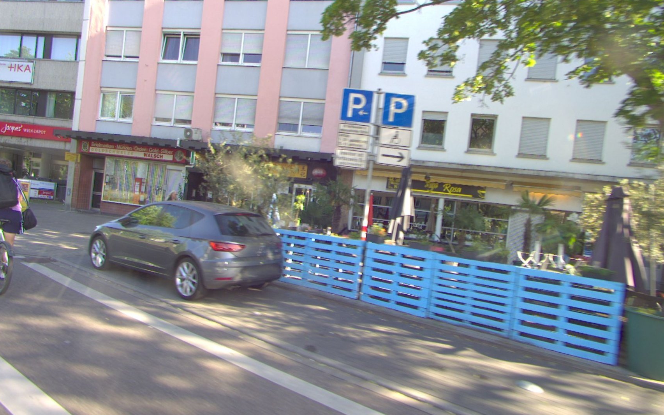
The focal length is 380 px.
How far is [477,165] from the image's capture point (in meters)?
15.7

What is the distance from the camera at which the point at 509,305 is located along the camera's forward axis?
5.44m

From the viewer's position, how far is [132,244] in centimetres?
660

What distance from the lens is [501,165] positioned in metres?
15.5

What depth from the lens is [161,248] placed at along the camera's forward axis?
6141mm

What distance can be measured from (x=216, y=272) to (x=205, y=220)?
2.90 ft

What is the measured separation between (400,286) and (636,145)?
378cm

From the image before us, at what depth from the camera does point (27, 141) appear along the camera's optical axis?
27286 millimetres

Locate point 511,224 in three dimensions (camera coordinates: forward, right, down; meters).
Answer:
(15.62, 7.29, 0.69)

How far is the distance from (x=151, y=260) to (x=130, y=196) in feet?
49.6

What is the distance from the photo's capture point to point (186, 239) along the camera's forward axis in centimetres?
593

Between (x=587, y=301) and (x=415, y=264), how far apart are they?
2375mm

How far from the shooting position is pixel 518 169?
15380mm

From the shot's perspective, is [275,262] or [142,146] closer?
[275,262]

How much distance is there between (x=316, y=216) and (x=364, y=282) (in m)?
6.76

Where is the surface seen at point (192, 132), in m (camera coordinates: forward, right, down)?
(17.72, -6.39, -3.31)

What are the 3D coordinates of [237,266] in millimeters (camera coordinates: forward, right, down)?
(5680, -1407, 851)

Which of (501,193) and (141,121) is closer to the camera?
(501,193)

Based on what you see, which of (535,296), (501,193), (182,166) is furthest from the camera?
(182,166)

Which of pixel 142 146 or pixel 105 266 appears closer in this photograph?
pixel 105 266

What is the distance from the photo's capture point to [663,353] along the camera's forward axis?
4397 millimetres

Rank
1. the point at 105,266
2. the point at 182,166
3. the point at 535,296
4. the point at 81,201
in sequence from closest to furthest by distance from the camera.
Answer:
the point at 535,296 → the point at 105,266 → the point at 182,166 → the point at 81,201

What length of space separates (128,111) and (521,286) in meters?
23.2
